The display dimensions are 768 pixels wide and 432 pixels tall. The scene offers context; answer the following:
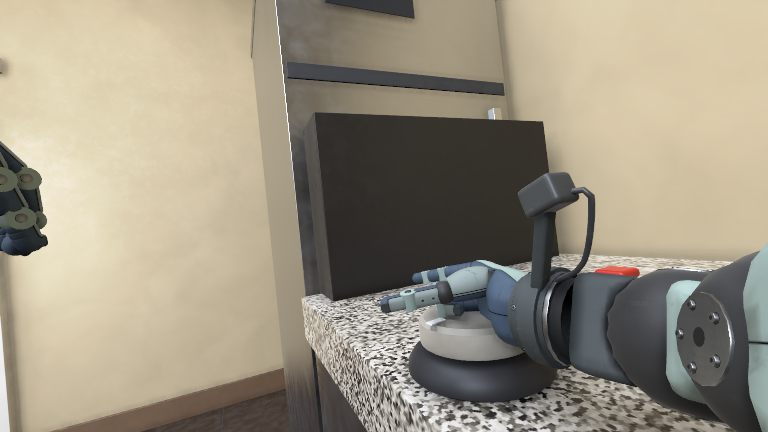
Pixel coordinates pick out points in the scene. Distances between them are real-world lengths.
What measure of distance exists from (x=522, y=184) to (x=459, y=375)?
0.714 meters

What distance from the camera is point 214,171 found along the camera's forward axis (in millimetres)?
2058

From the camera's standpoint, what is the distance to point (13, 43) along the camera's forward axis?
1.711m

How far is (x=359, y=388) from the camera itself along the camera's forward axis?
1.244 feet

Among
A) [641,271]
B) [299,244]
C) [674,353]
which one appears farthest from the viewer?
[299,244]

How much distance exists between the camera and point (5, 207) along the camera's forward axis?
16.8cm

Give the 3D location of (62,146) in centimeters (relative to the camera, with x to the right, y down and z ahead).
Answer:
(-175.1, -37.8, 176.5)

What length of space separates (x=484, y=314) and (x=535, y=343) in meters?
0.093

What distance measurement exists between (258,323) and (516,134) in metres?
1.934

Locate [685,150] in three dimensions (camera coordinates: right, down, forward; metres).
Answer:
(0.641, -0.139, 0.689)

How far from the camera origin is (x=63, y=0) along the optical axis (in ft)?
5.928

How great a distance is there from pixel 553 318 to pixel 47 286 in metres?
2.425

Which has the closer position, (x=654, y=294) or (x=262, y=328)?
(x=654, y=294)

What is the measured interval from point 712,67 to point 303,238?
2.997ft

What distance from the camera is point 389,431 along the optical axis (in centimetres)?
30.4

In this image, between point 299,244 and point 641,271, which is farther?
point 299,244

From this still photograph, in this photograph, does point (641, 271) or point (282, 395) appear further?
point (282, 395)

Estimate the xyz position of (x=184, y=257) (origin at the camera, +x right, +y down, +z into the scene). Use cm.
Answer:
(-120.8, 25.1, 196.3)

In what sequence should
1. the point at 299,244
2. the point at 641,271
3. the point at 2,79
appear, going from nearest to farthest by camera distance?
the point at 641,271
the point at 299,244
the point at 2,79

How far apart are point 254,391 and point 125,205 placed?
136.0cm

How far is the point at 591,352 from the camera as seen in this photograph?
18.5 cm

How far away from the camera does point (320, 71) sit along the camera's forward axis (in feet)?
2.622

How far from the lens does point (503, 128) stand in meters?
0.851
